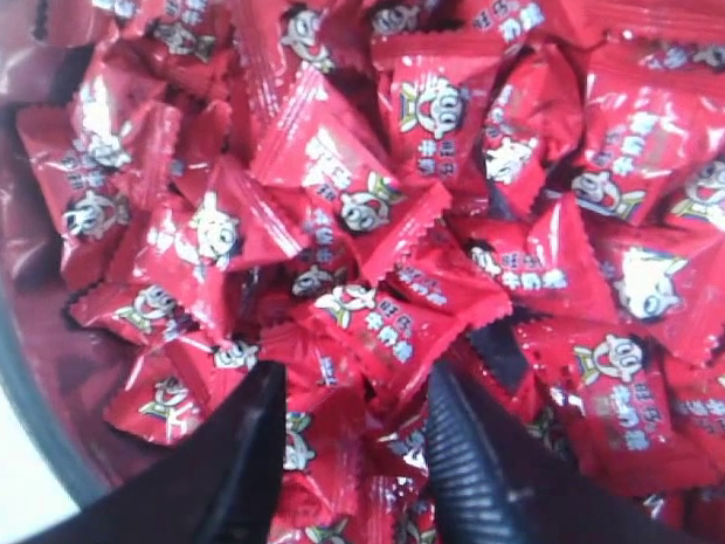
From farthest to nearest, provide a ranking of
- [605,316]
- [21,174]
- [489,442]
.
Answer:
[21,174]
[605,316]
[489,442]

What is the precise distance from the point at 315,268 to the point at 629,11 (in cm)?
8.6

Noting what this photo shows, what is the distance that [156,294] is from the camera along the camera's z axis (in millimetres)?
157

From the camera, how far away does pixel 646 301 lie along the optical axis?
0.124 meters

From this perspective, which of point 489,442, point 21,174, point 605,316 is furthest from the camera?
point 21,174

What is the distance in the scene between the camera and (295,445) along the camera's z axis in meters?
0.133

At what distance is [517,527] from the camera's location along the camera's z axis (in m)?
0.065

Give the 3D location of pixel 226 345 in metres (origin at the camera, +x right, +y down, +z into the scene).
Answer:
(-0.035, 0.019, 0.149)

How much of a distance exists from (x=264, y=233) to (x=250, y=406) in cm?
5.1

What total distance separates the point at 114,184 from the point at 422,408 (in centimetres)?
9.7

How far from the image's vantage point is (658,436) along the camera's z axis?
12.9 cm

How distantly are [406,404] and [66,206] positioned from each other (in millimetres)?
98

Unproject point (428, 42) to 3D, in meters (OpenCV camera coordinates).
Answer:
(0.014, -0.050, 0.124)

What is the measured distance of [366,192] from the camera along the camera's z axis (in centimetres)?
12.4

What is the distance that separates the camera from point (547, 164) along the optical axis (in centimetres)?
12.6

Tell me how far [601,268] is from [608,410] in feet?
0.105

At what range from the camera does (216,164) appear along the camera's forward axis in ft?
0.448

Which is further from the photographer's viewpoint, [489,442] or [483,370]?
[483,370]

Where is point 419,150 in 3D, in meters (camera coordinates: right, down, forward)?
(0.013, -0.028, 0.133)

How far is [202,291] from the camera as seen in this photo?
0.473ft

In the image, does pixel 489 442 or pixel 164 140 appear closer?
pixel 489 442

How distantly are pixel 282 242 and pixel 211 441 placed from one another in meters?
0.058
